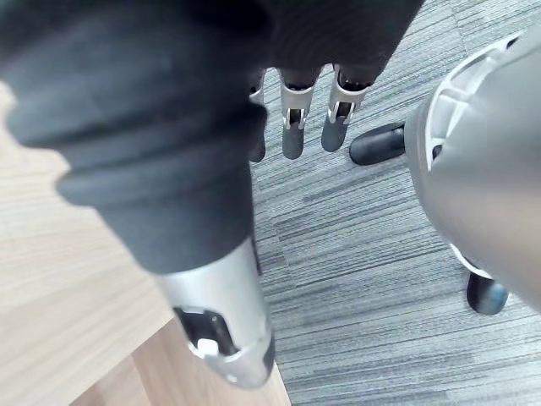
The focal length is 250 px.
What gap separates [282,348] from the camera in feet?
2.16

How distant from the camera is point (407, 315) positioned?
568 mm

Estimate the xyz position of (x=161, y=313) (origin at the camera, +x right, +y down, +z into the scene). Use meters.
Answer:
(-0.136, 0.133, 0.339)

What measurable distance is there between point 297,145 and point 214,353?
0.17 m

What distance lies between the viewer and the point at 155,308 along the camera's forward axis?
33.6cm

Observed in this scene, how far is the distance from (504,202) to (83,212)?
37.7cm

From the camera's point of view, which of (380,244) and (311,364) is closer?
(380,244)

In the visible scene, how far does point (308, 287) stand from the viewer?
0.62 m

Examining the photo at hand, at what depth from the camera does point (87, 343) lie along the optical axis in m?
0.26

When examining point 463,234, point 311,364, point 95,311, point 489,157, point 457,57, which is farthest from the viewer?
point 311,364

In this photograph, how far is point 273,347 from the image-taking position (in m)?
0.08

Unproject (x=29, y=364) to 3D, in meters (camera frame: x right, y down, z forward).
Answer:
(-0.199, 0.129, 0.213)

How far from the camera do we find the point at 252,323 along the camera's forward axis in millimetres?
64

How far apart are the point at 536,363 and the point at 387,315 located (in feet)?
1.00

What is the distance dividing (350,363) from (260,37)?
72.5 centimetres

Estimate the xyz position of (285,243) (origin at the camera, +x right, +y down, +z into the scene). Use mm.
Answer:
(52, 74, 619)

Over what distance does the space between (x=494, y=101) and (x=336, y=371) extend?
65.7 cm

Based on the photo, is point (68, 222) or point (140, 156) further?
point (68, 222)

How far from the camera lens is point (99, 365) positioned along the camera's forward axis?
257 mm

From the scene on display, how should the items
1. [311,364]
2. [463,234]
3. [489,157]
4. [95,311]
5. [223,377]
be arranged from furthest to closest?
1. [311,364]
2. [95,311]
3. [463,234]
4. [489,157]
5. [223,377]

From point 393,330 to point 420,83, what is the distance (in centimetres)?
52.5

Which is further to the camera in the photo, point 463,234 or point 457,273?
point 457,273

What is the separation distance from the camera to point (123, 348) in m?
0.28
